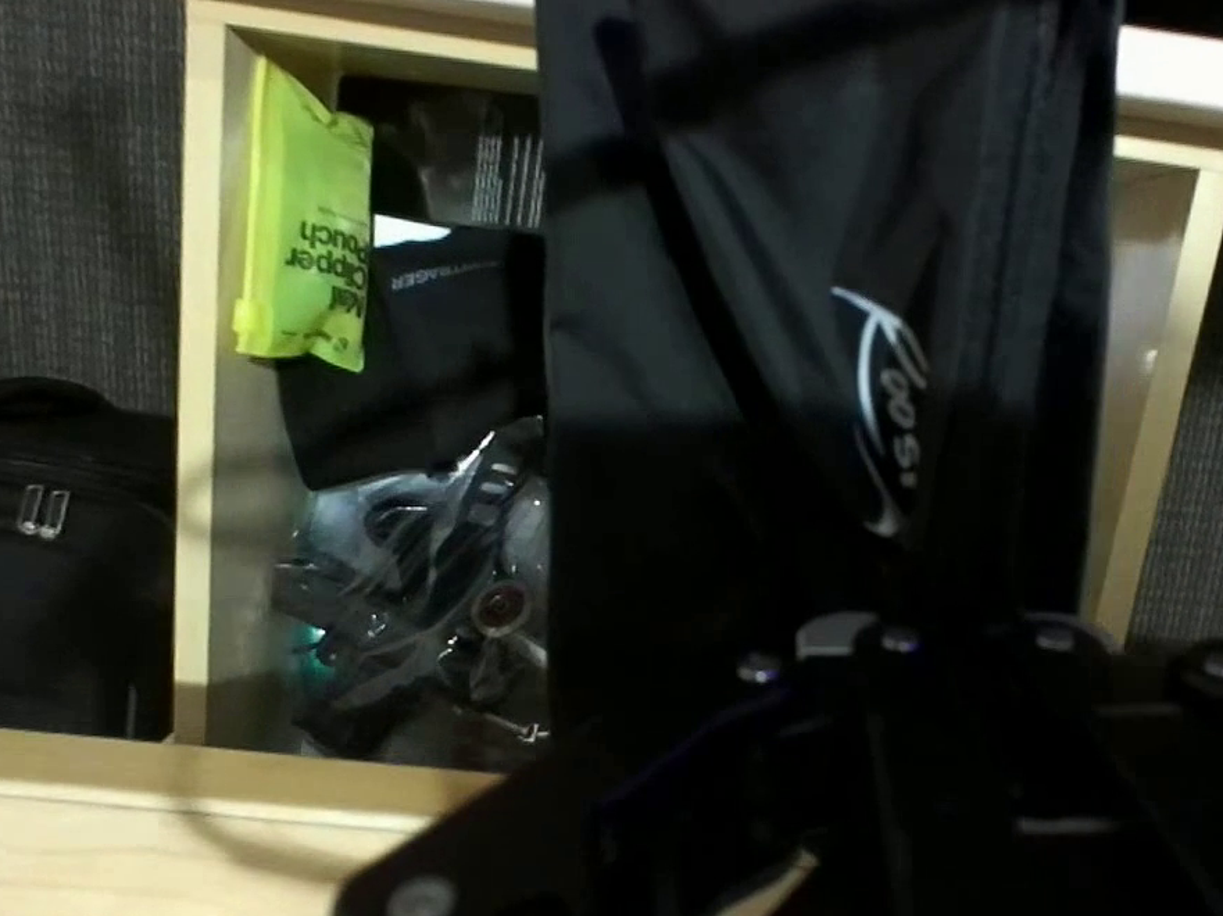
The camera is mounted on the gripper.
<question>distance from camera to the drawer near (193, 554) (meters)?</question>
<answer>0.349 meters</answer>
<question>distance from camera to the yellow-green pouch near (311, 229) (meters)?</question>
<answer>0.357 meters</answer>
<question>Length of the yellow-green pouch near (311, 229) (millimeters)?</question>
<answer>93 millimeters</answer>
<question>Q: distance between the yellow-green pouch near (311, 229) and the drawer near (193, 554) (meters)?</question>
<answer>0.120 meters</answer>
